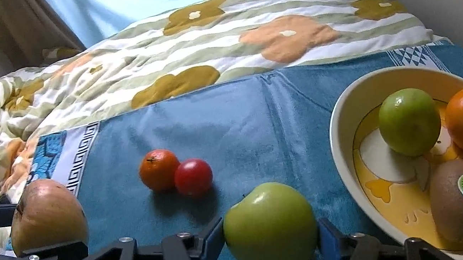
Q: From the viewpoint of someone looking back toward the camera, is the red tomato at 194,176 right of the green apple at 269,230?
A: yes
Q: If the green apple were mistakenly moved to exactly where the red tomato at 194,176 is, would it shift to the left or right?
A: left
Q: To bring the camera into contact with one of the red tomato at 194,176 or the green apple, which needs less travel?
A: the green apple
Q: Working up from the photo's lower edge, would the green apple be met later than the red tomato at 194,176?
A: no
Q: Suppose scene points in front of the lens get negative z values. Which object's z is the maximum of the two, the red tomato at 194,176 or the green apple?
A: the green apple
